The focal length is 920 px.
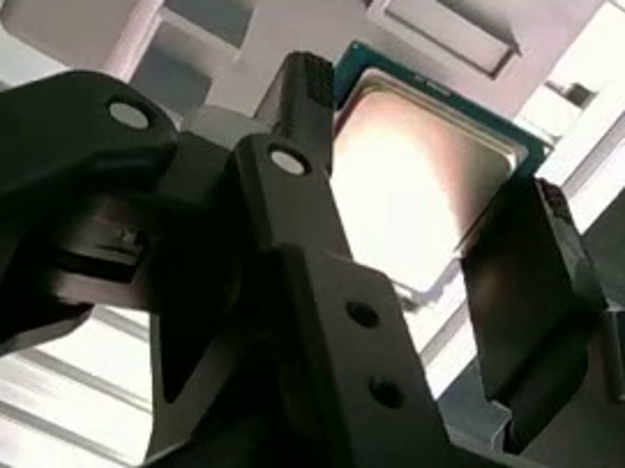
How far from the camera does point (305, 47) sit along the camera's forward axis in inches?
13.46

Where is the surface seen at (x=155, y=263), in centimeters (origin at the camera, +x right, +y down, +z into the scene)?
(-1.9, 0.4, 11.0)

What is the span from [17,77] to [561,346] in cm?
28.9

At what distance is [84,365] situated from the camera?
0.438m

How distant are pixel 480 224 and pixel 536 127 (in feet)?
0.737

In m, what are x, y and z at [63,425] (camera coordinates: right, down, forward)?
(-0.124, 0.095, 0.460)

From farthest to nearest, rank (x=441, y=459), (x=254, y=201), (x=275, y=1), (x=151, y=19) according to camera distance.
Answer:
(x=275, y=1), (x=151, y=19), (x=254, y=201), (x=441, y=459)

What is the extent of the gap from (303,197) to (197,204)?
0.012 meters

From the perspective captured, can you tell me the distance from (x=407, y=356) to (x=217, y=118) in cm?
5.5

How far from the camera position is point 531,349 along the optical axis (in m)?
0.130

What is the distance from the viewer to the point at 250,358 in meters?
0.092

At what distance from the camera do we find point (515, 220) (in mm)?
149

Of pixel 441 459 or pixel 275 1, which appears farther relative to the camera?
pixel 275 1

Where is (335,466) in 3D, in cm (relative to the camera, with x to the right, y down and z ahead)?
(0.2, 1.8, 7.1)

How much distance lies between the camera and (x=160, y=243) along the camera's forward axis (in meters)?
0.108

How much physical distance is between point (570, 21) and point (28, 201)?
0.280 m

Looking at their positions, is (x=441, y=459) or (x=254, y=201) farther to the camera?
(x=254, y=201)

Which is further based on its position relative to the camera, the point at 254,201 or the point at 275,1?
the point at 275,1

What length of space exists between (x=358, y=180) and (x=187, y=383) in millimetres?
56

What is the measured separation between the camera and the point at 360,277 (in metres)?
0.093

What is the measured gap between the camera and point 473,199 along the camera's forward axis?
5.92 inches

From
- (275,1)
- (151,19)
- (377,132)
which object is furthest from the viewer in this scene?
(275,1)

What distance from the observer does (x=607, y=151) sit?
0.366m
